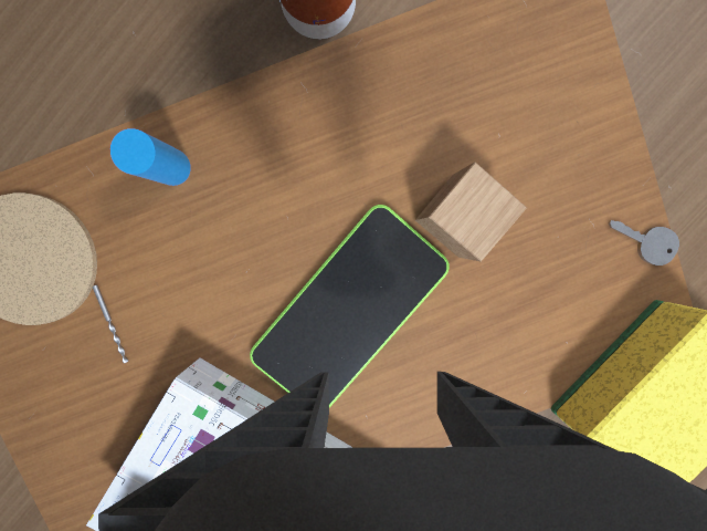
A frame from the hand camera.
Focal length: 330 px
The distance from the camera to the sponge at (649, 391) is 20.8 cm.
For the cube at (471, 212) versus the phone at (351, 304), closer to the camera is the cube.
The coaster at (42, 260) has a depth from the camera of 23.0 cm.
